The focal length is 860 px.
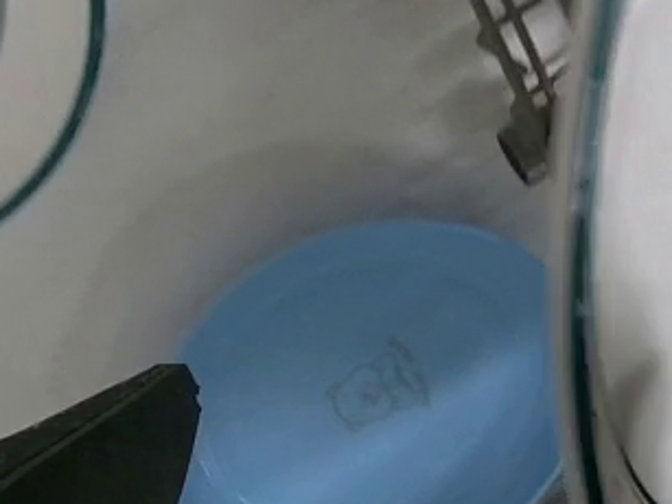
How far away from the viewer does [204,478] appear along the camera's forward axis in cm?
38.4

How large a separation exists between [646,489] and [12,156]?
0.25m

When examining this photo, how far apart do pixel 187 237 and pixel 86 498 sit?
0.778 ft

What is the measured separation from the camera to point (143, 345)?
0.37m

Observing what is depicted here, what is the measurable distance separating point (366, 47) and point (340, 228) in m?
0.07

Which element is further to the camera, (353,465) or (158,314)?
(353,465)

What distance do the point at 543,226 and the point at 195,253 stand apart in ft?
0.49

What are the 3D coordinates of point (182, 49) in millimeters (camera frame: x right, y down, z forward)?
(-53, -71, 318)

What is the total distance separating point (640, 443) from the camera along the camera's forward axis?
0.516 ft

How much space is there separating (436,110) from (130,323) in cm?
15.0

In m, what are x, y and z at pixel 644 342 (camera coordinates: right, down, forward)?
(0.059, 0.017, 0.157)

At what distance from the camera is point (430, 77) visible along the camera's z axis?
1.115 feet

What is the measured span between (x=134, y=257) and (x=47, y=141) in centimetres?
5.5

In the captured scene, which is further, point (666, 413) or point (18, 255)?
point (18, 255)

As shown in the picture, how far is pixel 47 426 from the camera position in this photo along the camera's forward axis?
0.12m

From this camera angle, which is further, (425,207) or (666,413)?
(425,207)

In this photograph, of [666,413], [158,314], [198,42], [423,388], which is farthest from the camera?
[423,388]

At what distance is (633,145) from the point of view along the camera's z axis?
5.80 inches

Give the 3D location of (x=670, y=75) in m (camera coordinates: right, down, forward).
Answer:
(0.061, -0.032, 0.150)

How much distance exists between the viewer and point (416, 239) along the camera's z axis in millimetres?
364

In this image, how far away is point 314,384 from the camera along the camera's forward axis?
38.7 cm

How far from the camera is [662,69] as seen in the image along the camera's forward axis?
14.9 cm

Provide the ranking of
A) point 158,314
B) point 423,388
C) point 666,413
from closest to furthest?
point 666,413
point 158,314
point 423,388
